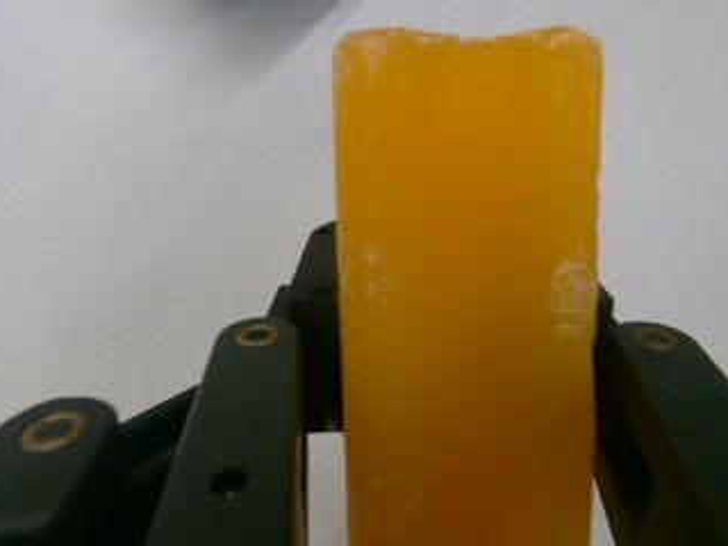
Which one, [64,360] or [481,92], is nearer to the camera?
[481,92]

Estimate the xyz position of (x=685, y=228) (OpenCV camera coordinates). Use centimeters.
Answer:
(13.6, -1.9, 19.9)

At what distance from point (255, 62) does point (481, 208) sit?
18.8cm

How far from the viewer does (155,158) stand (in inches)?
8.33

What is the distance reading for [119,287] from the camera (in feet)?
0.65

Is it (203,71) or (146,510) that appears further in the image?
(203,71)

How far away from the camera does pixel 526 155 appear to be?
66 millimetres

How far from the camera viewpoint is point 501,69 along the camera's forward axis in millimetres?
65

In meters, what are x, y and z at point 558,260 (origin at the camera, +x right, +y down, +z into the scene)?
(0.028, -0.002, 0.068)

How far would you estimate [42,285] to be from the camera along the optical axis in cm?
19.9

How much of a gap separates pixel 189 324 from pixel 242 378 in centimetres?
13.4

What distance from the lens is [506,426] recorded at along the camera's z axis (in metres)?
0.07

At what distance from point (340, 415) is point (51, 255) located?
167 mm

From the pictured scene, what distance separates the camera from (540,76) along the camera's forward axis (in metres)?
0.07

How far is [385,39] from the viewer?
66mm

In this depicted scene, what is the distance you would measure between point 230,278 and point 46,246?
0.07 metres

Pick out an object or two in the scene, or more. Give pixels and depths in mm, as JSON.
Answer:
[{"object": "translucent orange rectangular soap bar", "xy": [467, 285], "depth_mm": 69}]

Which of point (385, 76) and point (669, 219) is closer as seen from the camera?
point (385, 76)
